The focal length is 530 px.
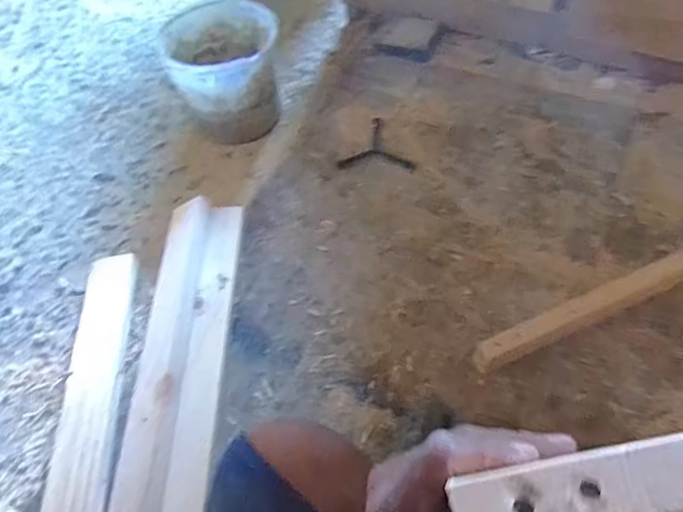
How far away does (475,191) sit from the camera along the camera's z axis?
859 millimetres

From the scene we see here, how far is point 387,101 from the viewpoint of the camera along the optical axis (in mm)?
990

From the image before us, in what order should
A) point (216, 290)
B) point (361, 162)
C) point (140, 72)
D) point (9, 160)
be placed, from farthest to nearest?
point (140, 72) → point (9, 160) → point (361, 162) → point (216, 290)

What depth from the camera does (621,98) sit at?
911 millimetres

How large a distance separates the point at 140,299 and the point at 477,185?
0.57 meters

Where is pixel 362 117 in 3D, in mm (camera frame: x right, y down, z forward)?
(40, -257, 969)

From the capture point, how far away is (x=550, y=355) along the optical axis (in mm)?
703

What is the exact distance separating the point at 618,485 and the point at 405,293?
0.56 meters

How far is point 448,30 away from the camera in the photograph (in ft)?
3.40

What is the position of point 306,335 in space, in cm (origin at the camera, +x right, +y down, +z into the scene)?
(-4.9, 11.3, 75.5)

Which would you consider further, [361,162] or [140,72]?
[140,72]

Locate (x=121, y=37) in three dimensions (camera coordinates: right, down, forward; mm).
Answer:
(-502, -498, 1204)

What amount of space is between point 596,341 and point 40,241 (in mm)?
882

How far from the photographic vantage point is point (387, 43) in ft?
3.62

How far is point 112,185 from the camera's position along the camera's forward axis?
96.4 cm

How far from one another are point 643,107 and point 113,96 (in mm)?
1023

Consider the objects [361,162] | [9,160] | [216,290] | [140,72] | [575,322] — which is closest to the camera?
[575,322]

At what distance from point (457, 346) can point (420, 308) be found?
76mm

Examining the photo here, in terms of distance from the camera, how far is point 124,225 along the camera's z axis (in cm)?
91.2

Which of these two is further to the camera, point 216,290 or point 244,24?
point 244,24

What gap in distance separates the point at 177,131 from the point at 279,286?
17.00 inches

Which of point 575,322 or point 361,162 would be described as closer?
point 575,322

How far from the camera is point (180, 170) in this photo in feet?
3.18
